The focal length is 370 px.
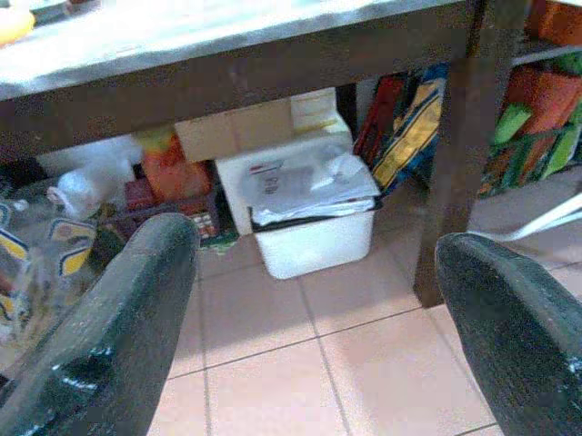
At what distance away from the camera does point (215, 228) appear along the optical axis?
1.144 metres

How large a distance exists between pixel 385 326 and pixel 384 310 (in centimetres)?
4.3

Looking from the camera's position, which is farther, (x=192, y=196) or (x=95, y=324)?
(x=192, y=196)

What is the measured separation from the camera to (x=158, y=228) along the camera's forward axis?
0.291ft

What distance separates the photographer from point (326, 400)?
0.784 m

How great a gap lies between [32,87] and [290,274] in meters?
0.745

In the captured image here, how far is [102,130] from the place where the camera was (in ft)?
1.431

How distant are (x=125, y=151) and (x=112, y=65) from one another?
855 millimetres

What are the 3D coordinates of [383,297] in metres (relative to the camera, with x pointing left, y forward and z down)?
(-0.224, 0.938, 0.206)

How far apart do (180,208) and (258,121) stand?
1.118 ft

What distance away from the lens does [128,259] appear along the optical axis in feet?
0.243

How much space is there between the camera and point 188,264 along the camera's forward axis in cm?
9.4

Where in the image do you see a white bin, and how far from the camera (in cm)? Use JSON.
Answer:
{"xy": [316, 245], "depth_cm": 94.3}

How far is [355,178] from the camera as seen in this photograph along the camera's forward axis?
901mm

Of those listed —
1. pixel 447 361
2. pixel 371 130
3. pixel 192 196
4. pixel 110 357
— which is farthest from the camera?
pixel 371 130

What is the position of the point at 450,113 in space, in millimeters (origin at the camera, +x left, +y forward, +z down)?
(-248, 590, -164)

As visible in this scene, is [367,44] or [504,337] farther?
[367,44]

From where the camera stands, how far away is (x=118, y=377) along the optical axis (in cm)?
6.0
